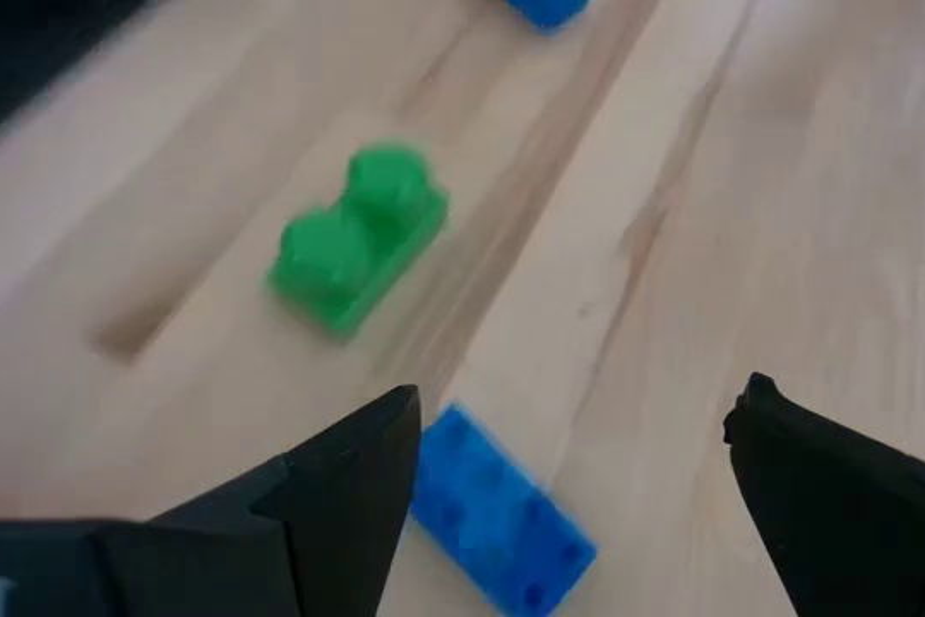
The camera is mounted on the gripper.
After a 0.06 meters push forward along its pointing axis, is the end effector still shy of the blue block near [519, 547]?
No.

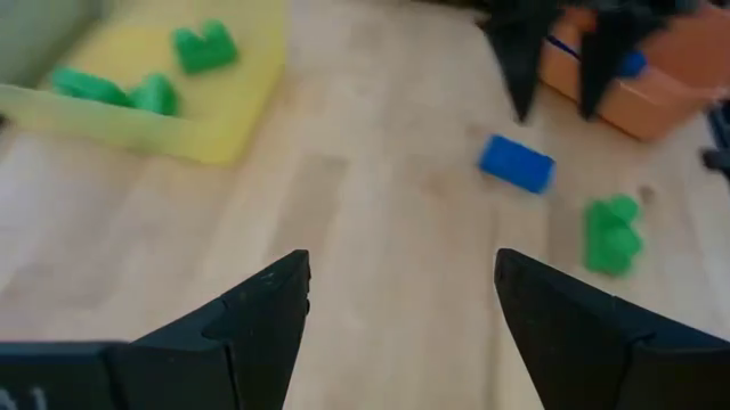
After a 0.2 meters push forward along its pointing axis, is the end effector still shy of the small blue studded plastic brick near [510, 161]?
Yes.

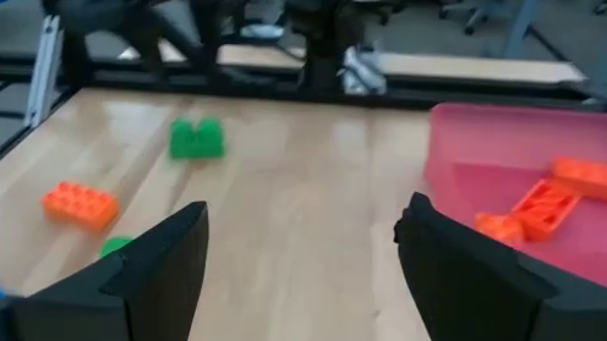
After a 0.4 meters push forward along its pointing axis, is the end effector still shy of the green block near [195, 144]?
No.

